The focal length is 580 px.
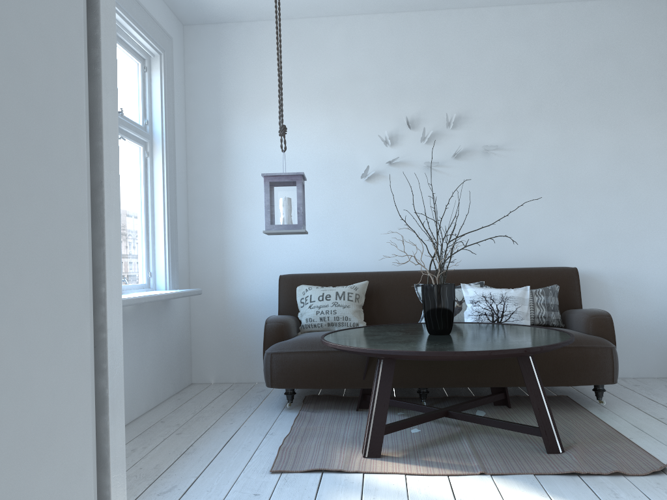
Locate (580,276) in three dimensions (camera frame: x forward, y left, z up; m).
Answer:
(4.28, -1.83, -0.12)

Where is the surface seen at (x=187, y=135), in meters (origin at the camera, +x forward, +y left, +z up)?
(4.53, 1.14, 0.98)

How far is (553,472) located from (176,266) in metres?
2.75

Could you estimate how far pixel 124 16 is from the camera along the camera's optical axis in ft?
11.0

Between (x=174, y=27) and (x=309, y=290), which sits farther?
(x=174, y=27)

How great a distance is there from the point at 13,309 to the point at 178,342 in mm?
3840

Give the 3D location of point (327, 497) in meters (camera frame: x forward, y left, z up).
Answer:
(2.20, 0.02, -0.90)

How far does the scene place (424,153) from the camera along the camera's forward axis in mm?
4385

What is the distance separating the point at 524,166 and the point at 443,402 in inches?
74.2

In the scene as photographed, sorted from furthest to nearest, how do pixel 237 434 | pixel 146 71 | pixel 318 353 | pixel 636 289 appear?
pixel 636 289, pixel 146 71, pixel 318 353, pixel 237 434

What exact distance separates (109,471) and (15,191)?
0.36 meters

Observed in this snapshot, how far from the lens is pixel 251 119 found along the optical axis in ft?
14.7

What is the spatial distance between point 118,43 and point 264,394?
96.9 inches

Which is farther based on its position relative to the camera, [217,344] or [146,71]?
[217,344]

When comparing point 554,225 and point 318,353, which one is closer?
point 318,353

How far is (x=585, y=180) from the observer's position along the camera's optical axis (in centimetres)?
429

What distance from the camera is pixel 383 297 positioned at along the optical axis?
162 inches

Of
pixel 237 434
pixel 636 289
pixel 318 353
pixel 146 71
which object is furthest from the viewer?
pixel 636 289

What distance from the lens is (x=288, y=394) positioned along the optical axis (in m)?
3.57

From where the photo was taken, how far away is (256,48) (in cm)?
450

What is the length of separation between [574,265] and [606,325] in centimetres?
88

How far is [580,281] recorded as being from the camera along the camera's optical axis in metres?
4.29

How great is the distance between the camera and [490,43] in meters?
4.36
